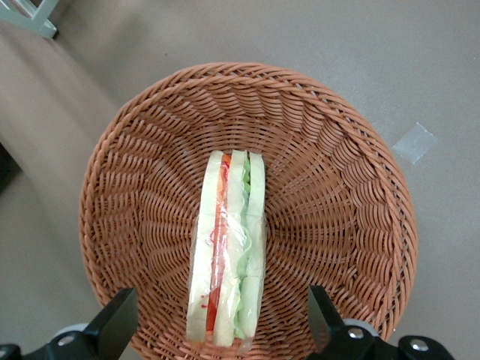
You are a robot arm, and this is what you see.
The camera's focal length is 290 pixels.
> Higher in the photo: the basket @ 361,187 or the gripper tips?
The basket @ 361,187
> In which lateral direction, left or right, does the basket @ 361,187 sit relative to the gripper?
right
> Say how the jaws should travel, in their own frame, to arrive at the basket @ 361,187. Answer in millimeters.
111 to the right, then 36 up, then 84 forward
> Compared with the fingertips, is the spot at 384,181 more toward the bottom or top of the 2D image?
Top
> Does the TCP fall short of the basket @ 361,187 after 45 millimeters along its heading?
Yes
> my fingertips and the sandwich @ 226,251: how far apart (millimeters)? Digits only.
39
